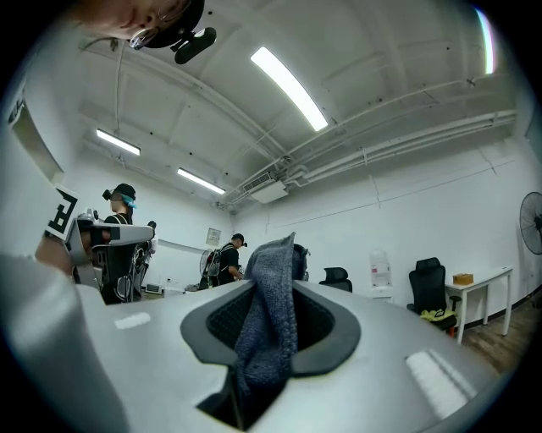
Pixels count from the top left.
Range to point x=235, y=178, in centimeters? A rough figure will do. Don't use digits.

Three hundred forty-seven centimetres.

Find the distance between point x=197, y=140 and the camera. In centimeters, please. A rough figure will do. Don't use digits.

Two hundred thirty-two centimetres.

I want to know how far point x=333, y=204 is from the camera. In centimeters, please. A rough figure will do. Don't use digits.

Two hundred thirty-nine centimetres.

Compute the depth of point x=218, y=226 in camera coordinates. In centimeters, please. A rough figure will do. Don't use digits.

Four hundred thirty centimetres.

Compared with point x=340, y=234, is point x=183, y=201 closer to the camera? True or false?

False.

